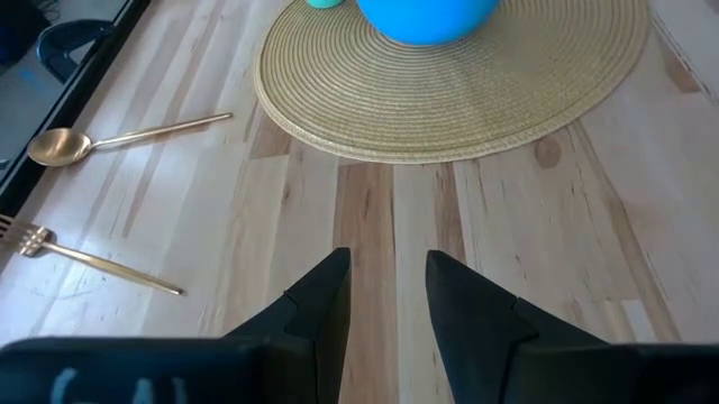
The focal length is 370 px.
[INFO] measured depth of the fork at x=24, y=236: 13 inches
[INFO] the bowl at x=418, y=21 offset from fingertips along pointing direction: 9 inches
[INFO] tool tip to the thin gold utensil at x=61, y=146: 17 inches
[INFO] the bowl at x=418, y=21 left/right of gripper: right
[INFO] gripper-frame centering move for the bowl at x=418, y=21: right 1 inch, up 4 inches
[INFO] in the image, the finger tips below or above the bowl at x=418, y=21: below
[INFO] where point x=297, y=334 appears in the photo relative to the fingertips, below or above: below
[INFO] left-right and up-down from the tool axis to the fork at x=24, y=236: left 13 inches, down 3 inches
